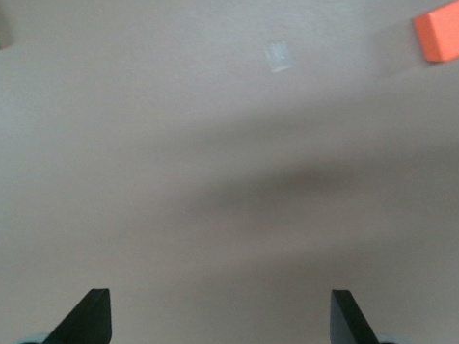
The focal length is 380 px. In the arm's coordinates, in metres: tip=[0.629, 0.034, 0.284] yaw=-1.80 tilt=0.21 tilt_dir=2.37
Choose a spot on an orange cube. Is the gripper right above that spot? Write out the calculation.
Orange cube: pixel (452, 30)
Going straight down, the gripper lands at: (263, 144)
Offset right in the picture ≈ 0.183 m
Offset up in the picture ≈ 0.122 m
Picture right, in the arm's axes = (cos(yaw), sin(yaw)) = (cos(-1.80), sin(-1.80)) = (-0.227, -0.974)
Picture up, in the arm's axes = (-sin(yaw), cos(yaw)) = (0.974, -0.227)
Move = offset right × picture right + offset up × picture up = 0.183 × (-0.227, -0.974) + 0.122 × (0.974, -0.227) = (0.077, -0.206) m
Target = tip + move = (0.629, 0.034) + (0.077, -0.206) = (0.706, -0.172) m
Length of the move = √(0.077² + (-0.206)²) = 0.220 m
Lined up (within 0.02 m)? 0.220 ≥ 0.02, so no
